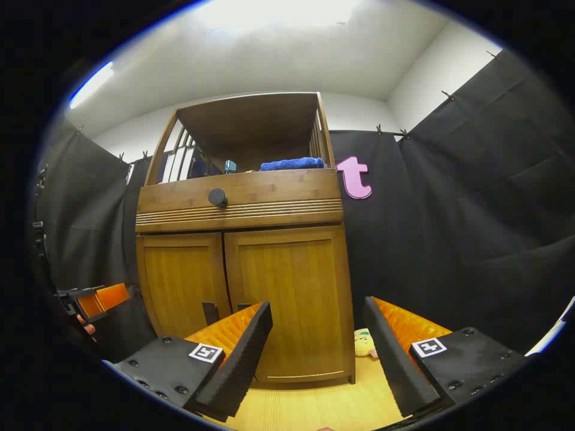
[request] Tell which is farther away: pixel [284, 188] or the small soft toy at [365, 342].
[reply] The small soft toy at [365, 342].
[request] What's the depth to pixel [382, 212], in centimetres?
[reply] 92.0 centimetres.
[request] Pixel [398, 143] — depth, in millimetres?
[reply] 1095 millimetres.
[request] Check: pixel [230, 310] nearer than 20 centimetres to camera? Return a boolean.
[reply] False
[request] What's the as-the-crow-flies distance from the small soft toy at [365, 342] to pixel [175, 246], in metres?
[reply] 0.768 metres.
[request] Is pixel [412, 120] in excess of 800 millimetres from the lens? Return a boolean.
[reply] True
